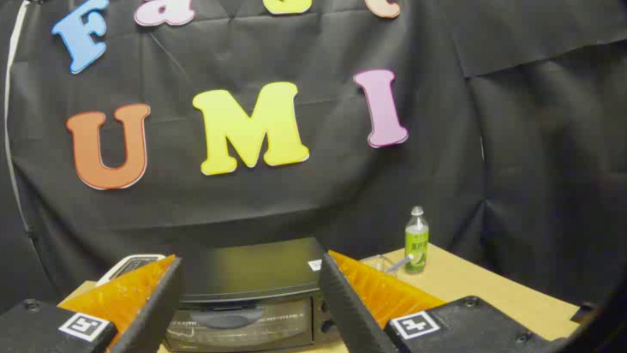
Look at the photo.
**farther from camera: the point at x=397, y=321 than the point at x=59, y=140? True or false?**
False.

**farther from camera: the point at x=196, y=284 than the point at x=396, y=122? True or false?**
False.

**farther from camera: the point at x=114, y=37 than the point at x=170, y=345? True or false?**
True.

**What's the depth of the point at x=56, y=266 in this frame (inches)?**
25.1

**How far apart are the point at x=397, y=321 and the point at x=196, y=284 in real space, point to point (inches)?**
16.9

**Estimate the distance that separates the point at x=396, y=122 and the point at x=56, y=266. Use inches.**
54.0

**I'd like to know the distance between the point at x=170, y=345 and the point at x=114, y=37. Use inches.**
43.6

